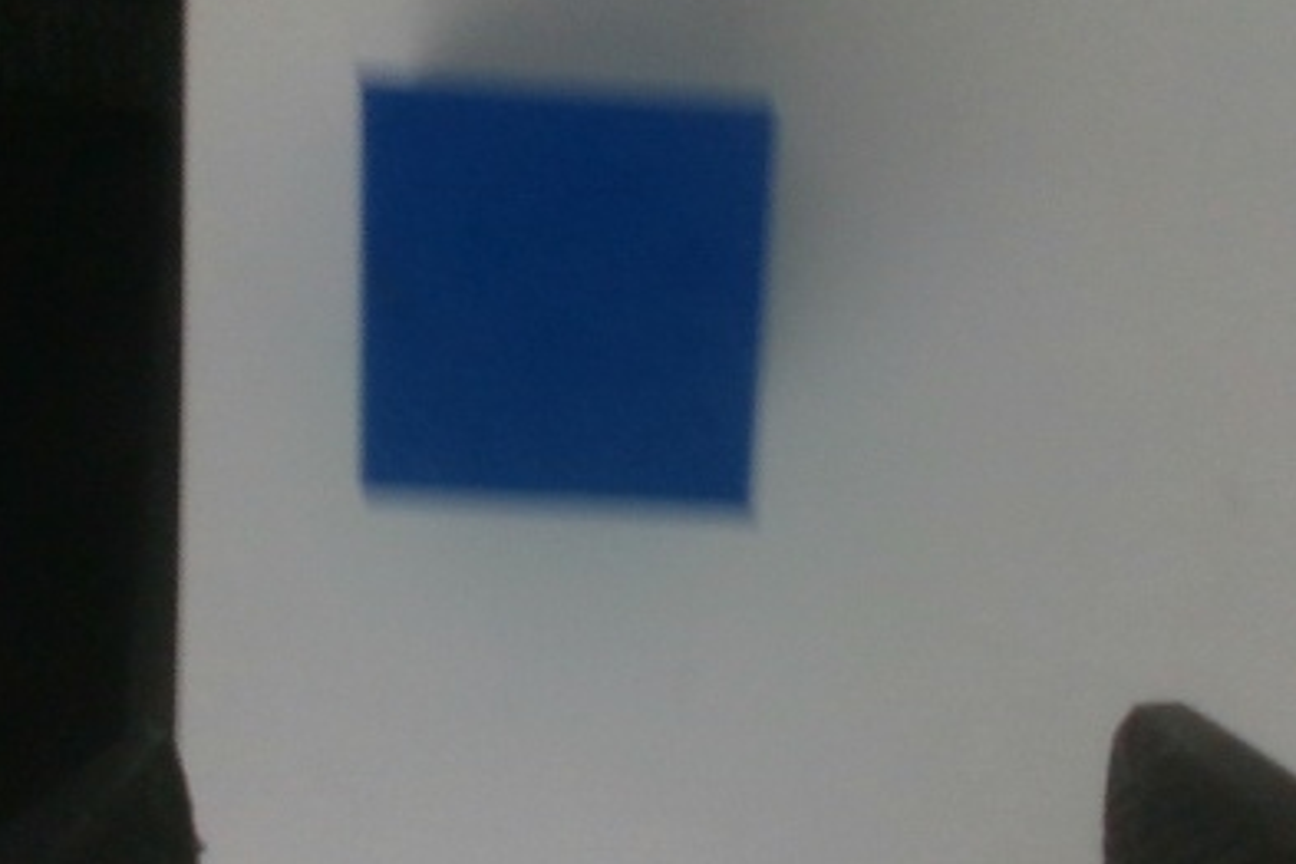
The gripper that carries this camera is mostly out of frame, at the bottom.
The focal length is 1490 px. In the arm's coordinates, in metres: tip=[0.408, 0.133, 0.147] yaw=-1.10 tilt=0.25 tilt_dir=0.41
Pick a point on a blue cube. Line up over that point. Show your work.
Blue cube: at (565, 209)
Where the gripper would land: (636, 540)
Error right in the picture ≈ -0.008 m
Error up in the picture ≈ 0.051 m
Picture right, in the arm's axes = (cos(yaw), sin(yaw)) = (cos(-1.10), sin(-1.10)) = (0.454, -0.891)
Picture up, in the arm's axes = (-sin(yaw), cos(yaw)) = (0.891, 0.454)
Move = error right × picture right + error up × picture up = -0.008 × (0.454, -0.891) + 0.051 × (0.891, 0.454) = (0.042, 0.030) m
New position = tip + move = (0.408, 0.133) + (0.042, 0.030) = (0.450, 0.163) m
Length of the move = √(0.042² + 0.030²) = 0.052 m
Already lined up (within 0.02 m)? 0.052 ≥ 0.02, so no
